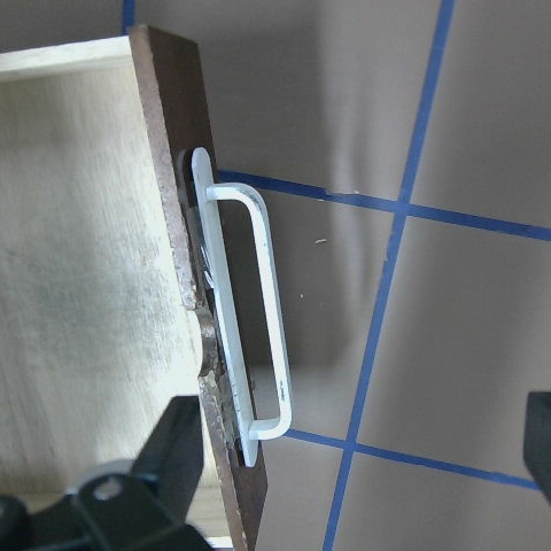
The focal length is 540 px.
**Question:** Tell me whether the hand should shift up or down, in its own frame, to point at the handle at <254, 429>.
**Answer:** down

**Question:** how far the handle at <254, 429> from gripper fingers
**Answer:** 0.20 m

